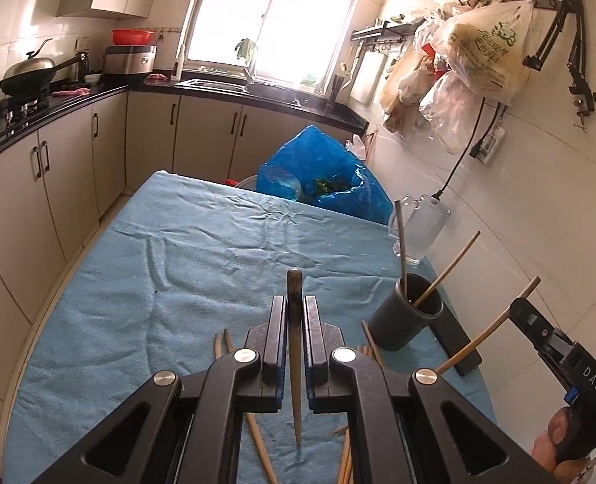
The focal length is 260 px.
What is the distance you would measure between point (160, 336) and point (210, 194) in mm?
351

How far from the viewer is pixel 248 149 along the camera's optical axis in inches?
56.96

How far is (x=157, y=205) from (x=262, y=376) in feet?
1.591

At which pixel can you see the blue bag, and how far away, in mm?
(319, 181), 906 mm

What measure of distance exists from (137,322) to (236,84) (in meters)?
1.816

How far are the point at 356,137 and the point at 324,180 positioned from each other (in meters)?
0.480

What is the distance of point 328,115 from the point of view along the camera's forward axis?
4.690 ft

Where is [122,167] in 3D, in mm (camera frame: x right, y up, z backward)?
(-1143, 482, -1381)

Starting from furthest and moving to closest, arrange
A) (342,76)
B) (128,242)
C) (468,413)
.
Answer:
1. (342,76)
2. (128,242)
3. (468,413)

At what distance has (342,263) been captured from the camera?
50.6 cm

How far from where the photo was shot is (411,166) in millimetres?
938

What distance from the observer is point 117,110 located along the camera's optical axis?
3.518 ft

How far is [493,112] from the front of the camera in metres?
0.521

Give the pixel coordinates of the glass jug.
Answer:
(423, 231)

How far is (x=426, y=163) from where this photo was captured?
33.11 inches

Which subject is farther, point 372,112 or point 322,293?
point 372,112

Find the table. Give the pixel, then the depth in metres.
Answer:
(135,292), 0.310 metres

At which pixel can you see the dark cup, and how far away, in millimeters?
[404, 313], 328 millimeters

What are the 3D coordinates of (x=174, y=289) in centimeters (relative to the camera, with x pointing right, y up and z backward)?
(-17.5, -6.8, -34.0)

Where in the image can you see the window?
(279, 10)

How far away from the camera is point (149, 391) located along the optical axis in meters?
0.059
